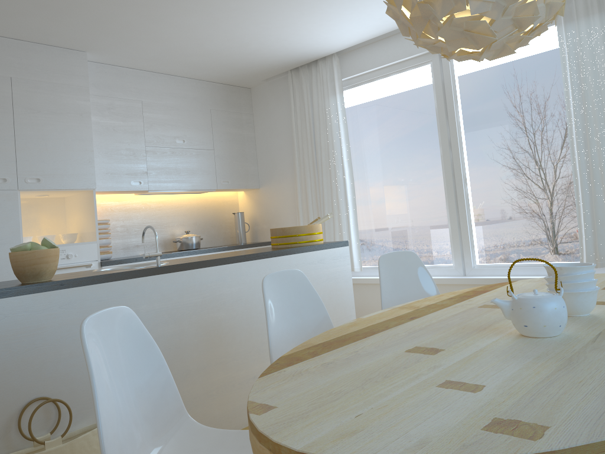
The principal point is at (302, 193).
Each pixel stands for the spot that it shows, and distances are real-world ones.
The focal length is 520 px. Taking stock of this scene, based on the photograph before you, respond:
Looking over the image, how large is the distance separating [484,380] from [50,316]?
1847mm

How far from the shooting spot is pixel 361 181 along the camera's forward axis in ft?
16.6

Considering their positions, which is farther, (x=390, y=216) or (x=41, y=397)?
(x=390, y=216)

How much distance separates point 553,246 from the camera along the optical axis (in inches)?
153

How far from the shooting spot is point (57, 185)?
408 centimetres

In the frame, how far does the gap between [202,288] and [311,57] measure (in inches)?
117

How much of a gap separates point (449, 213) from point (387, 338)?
3011mm

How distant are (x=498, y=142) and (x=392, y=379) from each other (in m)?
3.36

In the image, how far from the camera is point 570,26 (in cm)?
365

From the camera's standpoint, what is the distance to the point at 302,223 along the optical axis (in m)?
5.39

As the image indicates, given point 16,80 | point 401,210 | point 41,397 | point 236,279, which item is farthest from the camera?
point 401,210

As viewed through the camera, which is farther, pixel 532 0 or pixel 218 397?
pixel 218 397

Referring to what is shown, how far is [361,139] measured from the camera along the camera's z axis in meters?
5.05

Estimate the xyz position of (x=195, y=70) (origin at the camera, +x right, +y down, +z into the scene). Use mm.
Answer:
(-1050, -1213, 5147)

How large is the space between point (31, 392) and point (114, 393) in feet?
3.15

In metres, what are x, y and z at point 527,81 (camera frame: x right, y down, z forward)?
(1.72, -0.85, 3.98)

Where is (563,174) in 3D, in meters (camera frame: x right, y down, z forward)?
(1.91, -0.14, 3.82)

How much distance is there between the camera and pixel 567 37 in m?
3.64

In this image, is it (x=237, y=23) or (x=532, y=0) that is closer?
(x=532, y=0)

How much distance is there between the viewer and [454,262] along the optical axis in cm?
440

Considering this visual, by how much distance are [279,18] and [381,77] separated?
4.08ft

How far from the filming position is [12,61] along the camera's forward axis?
155 inches

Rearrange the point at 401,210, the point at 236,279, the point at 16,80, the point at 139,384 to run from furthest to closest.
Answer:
the point at 401,210
the point at 16,80
the point at 236,279
the point at 139,384
